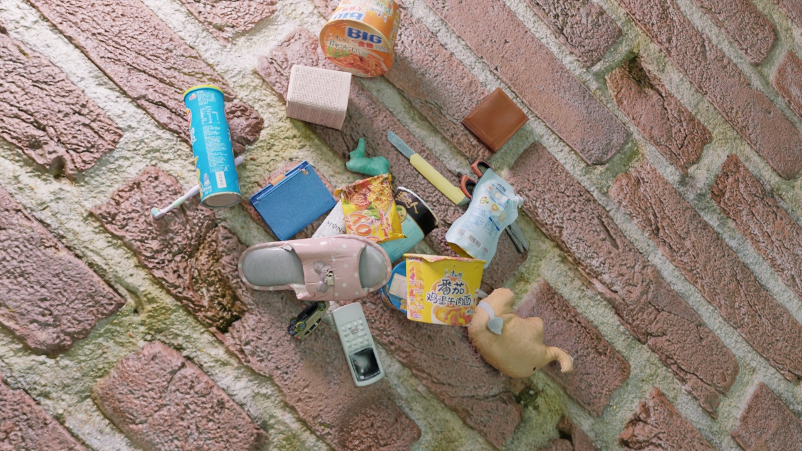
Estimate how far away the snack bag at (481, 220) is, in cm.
115.6
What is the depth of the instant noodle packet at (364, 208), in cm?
102.3
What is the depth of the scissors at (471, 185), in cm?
119.4
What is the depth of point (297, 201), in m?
1.046
